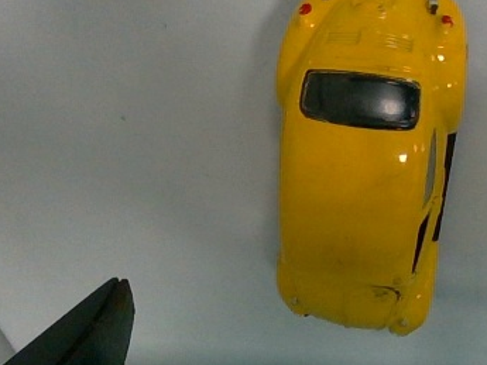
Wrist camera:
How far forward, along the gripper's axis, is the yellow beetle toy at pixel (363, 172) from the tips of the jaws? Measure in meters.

0.03 m.

